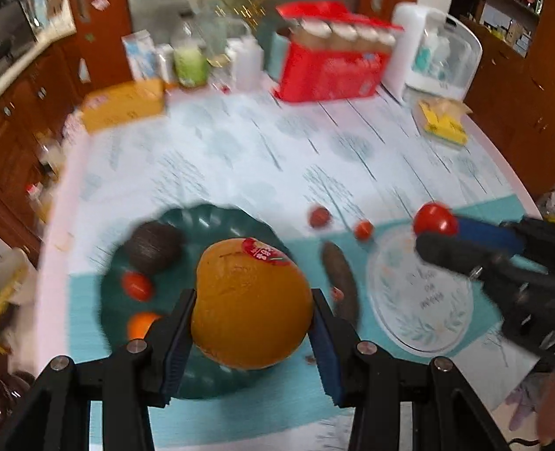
### which is deeper the surface at (255,393) or the yellow box located at (124,104)
a. the yellow box located at (124,104) b. the surface at (255,393)
a.

### which is deeper the yellow packet located at (444,121) or the dark oblong fruit located at (341,277)
a. the dark oblong fruit b. the yellow packet
b.

### which is deeper the small tomato located at (137,285) or the red box located at (330,66)
a. the red box b. the small tomato
a.

